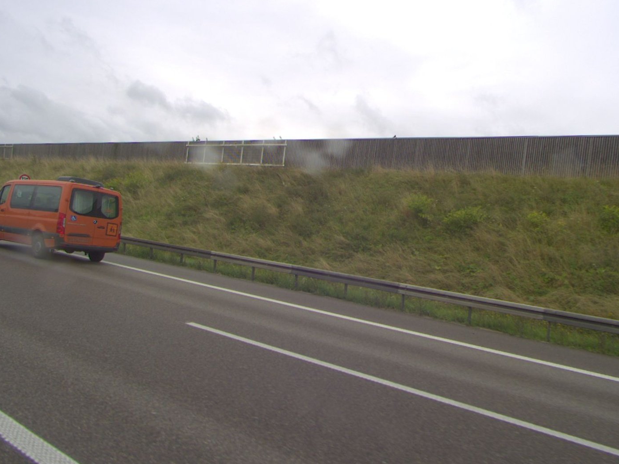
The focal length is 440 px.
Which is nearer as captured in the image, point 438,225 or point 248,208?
point 438,225

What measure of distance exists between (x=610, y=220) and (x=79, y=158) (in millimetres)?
47747

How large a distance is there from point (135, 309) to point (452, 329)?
23.1ft

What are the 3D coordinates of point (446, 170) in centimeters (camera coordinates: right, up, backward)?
(747, 321, -2356)

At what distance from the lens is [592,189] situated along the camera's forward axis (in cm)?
1854

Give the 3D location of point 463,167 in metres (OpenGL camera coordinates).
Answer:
(8.73, 3.52, -24.39)

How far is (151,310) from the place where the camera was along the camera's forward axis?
25.6 feet

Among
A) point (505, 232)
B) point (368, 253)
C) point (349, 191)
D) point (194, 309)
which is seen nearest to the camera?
point (194, 309)

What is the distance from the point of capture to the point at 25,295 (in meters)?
7.74

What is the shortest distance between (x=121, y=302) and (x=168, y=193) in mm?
23368

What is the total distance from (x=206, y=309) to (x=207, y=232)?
645 inches

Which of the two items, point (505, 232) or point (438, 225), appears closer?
point (505, 232)

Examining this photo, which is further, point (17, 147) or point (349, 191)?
point (17, 147)

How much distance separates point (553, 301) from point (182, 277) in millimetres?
11966

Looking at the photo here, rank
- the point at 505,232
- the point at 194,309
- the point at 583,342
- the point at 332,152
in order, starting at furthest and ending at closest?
1. the point at 332,152
2. the point at 505,232
3. the point at 583,342
4. the point at 194,309

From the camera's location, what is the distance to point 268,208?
2457cm

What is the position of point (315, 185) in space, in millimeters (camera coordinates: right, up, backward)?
(351, 2642, -25731)

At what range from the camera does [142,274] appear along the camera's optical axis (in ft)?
42.4

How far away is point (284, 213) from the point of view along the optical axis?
79.7 ft

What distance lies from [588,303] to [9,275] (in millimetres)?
15561

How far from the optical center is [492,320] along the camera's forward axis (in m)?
11.9

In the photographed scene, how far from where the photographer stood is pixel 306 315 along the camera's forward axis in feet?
31.3

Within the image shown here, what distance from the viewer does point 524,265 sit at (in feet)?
51.0
